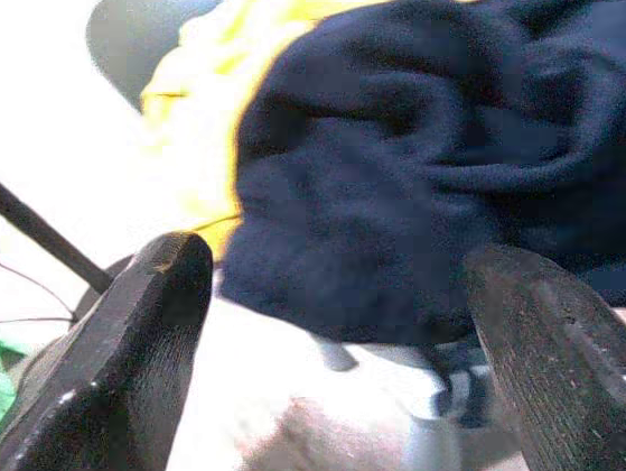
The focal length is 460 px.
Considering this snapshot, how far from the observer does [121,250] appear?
3.260 feet

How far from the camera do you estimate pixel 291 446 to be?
0.685m

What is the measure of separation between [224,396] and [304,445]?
162 mm

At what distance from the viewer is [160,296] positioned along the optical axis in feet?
0.234

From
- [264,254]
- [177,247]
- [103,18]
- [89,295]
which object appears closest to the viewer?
[177,247]

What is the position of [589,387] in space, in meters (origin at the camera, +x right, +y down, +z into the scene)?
(0.037, 0.020, 0.061)

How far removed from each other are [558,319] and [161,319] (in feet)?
0.198

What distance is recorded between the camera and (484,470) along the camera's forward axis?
1.971 ft

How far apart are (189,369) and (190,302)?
1.4cm

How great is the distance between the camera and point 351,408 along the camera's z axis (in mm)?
691

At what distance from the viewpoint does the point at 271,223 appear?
0.156 metres

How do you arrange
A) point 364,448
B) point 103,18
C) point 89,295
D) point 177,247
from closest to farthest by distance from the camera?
point 177,247 < point 103,18 < point 364,448 < point 89,295

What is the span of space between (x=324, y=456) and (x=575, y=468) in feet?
2.187

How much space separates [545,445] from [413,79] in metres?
0.094

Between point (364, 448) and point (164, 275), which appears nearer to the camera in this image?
point (164, 275)

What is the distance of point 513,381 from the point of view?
0.266ft

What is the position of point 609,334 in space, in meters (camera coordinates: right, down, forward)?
(0.041, 0.014, 0.063)

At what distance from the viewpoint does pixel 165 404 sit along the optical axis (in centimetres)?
7.3

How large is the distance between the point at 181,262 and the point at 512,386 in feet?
0.208

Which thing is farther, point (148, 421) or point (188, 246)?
point (188, 246)

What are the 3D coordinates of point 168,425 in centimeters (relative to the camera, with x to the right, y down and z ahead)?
(-2.4, 3.2, 7.5)

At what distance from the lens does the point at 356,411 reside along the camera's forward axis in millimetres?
687

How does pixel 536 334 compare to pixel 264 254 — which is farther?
pixel 264 254
